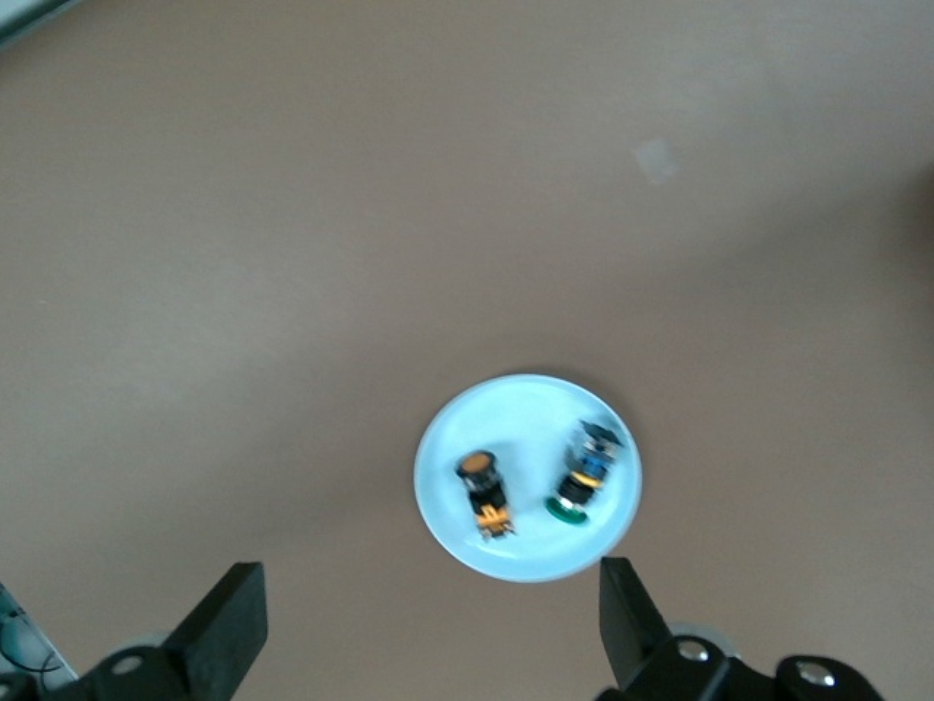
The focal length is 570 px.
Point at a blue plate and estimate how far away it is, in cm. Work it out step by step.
Pixel: (523, 416)
Edge pixels: (415, 479), (639, 479)
Apparent span = 639 − 415 = 224 px
Real span ≈ 18.7 cm
Depth = focal length × real span / apparent span = 570 × 18.7 / 224 = 47.6 cm
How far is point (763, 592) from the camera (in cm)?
50.5
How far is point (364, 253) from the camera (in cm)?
45.0
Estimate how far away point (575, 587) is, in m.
0.511
